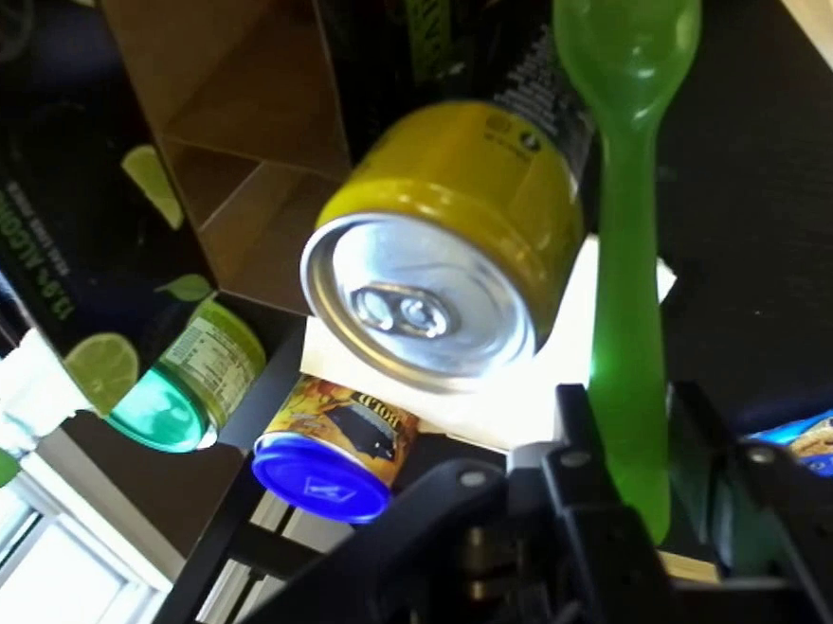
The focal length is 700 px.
<question>Would you say the container at column 331, row 451 is wider than 10 centimetres?</question>
<answer>No</answer>
<question>Would you say the yellow can at column 444, row 244 is wider than 10 centimetres?</question>
<answer>No</answer>
<question>i need the depth for the container at column 331, row 451</question>
<answer>Approximately 38.6 centimetres</answer>
<question>Between the green spoon at column 625, row 39 and the yellow can at column 444, row 244, which is at greater depth?</question>
<answer>The green spoon</answer>
